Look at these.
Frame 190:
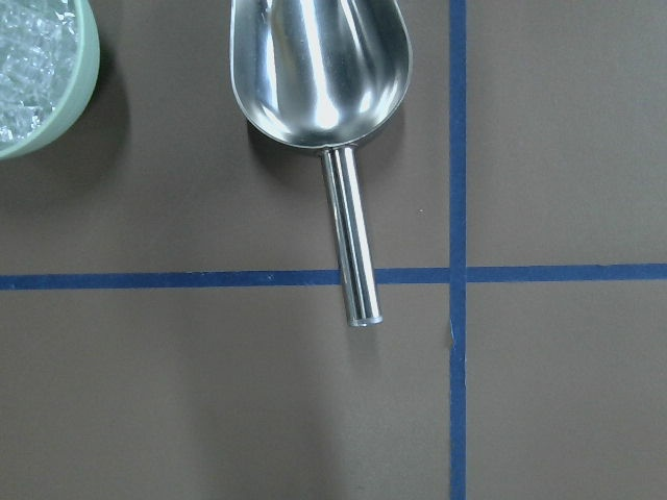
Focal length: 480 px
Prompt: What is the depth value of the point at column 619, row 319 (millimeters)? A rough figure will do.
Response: 298 mm.

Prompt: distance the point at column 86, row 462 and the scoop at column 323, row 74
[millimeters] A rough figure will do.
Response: Close to 292 mm.

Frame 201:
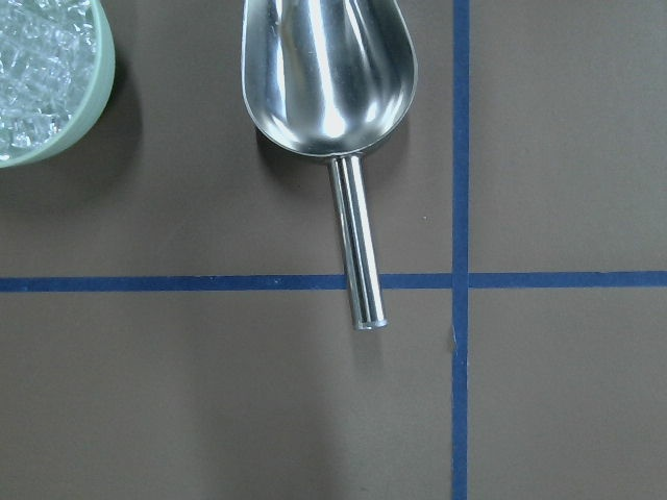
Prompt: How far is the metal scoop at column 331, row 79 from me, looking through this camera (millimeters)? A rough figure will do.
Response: Approximately 276 mm.

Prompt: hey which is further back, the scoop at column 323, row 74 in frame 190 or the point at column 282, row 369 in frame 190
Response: The point at column 282, row 369 in frame 190, by depth.

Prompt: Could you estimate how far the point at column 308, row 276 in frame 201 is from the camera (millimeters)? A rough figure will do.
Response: That's 312 mm.

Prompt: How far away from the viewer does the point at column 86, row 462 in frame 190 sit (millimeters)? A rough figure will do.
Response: It's 319 mm away.

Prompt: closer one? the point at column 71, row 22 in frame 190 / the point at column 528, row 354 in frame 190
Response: It looks like the point at column 71, row 22 in frame 190 is nearer.

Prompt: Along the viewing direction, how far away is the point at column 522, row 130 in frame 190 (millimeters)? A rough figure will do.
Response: Approximately 293 mm.

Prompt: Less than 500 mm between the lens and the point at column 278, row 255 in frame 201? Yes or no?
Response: yes

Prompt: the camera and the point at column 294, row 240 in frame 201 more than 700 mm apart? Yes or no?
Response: no

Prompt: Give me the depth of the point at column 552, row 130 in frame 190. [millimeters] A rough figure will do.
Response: 293 mm.

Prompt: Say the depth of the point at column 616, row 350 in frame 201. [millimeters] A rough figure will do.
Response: Around 306 mm.

